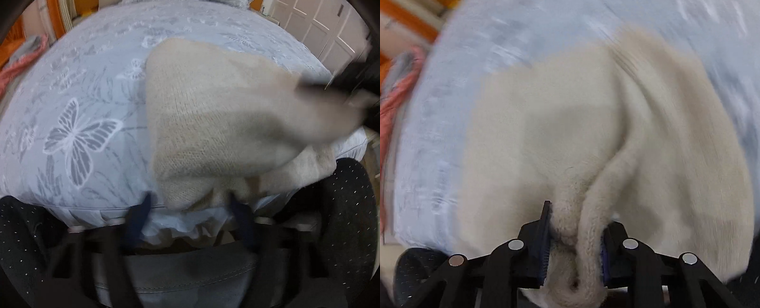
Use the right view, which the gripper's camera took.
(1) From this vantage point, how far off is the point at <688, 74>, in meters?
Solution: roughly 0.161 m
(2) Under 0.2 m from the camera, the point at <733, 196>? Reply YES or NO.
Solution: YES
